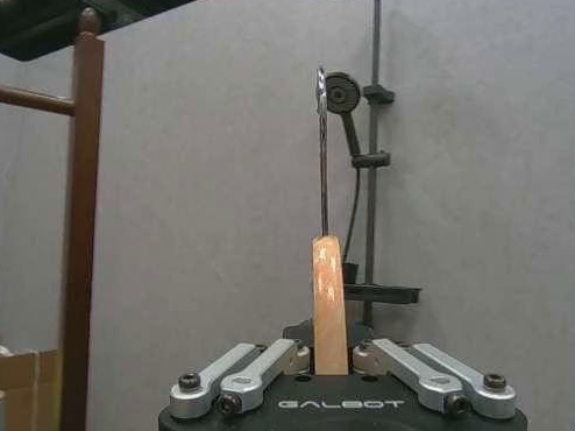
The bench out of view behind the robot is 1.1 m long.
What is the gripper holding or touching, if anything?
It appears to be holding a tool by its light wooden handle, with a thin metal shaft pointing up.
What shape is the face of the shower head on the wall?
The face of the shower head is round.
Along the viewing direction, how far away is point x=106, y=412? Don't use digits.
One hundred eighty centimetres
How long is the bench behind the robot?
The bench behind the robot is 1.1 m long.
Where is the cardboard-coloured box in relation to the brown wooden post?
To the left of the post
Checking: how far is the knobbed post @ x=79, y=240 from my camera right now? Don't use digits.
Sixty centimetres
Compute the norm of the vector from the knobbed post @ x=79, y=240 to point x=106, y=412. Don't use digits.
One hundred forty-eight centimetres
